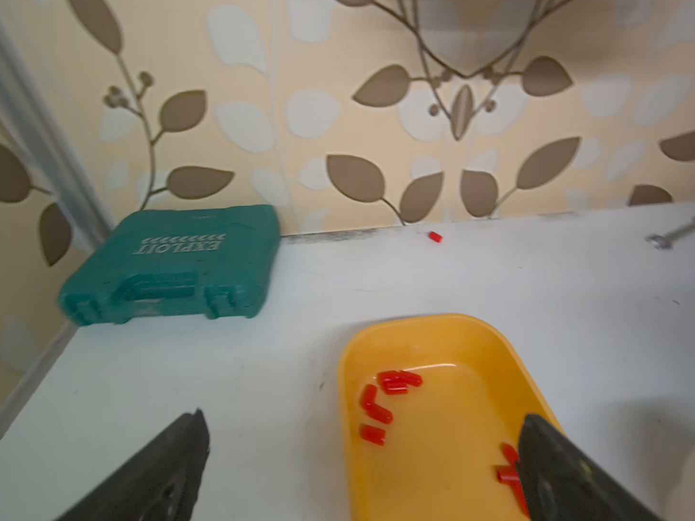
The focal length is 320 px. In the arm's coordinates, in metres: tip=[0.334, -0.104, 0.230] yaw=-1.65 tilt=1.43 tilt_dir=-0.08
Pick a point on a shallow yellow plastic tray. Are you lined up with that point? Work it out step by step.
Shallow yellow plastic tray: at (422, 483)
Spot straight below the gripper: below the picture
Offset right in the picture ≈ 0.051 m
Offset up in the picture ≈ 0.067 m
Picture right, in the arm's axes = (cos(yaw), sin(yaw)) = (cos(-1.65), sin(-1.65)) = (-0.079, -0.997)
Picture up, in the arm's axes = (-sin(yaw), cos(yaw)) = (0.997, -0.079)
Move = offset right * picture right + offset up * picture up = 0.051 * (-0.079, -0.997) + 0.067 * (0.997, -0.079) = (0.063, -0.056) m
Goal = tip + move = (0.334, -0.104) + (0.063, -0.056) = (0.397, -0.160) m
Length of the move = sqrt(0.063^2 + (-0.056)^2) = 0.084 m
Lined up (within 0.02 m)? 0.084 >= 0.02, so no
